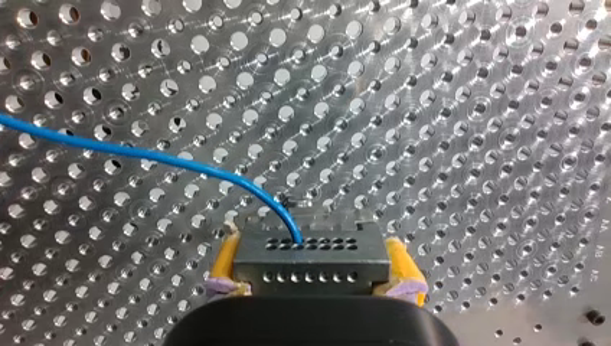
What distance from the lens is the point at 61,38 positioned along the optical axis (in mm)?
218

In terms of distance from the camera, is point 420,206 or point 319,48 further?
point 420,206

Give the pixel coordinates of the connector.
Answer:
(310, 260)

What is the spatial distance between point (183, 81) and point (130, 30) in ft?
0.11

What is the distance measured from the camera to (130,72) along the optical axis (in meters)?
0.23

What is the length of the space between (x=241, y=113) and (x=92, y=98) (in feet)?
0.26

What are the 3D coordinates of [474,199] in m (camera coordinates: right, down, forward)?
(0.106, 0.009, 0.276)

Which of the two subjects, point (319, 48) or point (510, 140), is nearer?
point (319, 48)

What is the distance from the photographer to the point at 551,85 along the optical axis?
250mm

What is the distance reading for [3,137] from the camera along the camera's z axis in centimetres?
23.4

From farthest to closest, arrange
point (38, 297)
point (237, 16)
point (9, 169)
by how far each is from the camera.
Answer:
point (38, 297) > point (9, 169) > point (237, 16)

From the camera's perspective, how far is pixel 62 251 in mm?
264

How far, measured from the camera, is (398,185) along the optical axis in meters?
0.27

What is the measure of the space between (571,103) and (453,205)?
0.09 m

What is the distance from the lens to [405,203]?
0.893 feet

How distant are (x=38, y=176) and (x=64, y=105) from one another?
0.05 meters

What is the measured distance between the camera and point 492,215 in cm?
28.2

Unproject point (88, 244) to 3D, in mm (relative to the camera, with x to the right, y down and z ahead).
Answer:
(-132, 36, 263)

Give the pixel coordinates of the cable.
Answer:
(144, 153)
